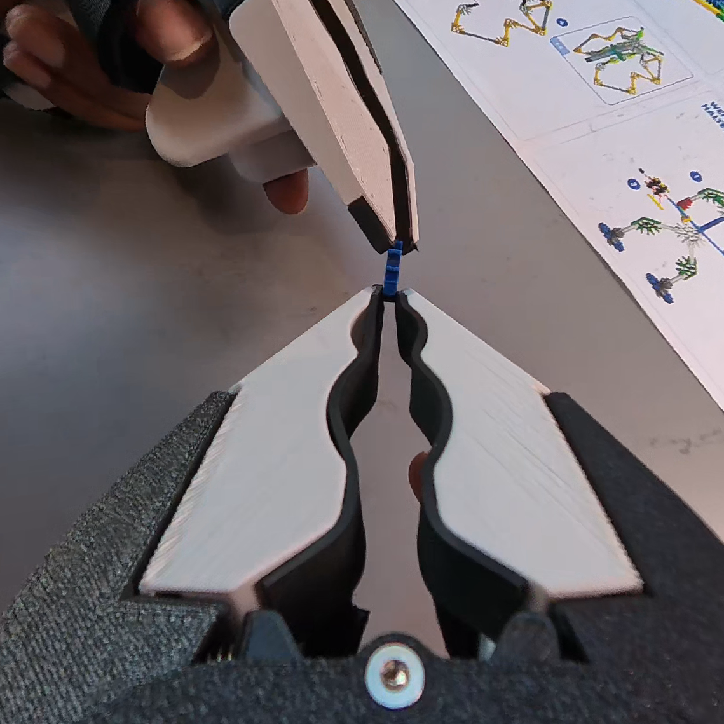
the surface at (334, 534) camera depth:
0.07 m
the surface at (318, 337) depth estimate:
0.11 m
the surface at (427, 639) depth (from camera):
0.15 m
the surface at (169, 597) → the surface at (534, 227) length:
0.21 m
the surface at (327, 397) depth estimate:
0.10 m
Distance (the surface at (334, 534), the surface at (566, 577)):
0.03 m
